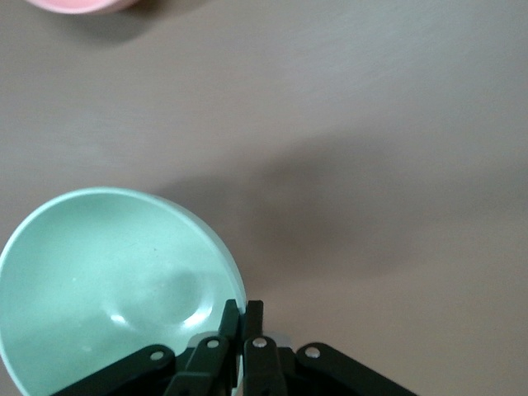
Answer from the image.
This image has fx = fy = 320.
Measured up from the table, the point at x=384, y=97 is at 0.0 centimetres.
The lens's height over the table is 27.7 centimetres.
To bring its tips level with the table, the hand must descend 14.0 centimetres.
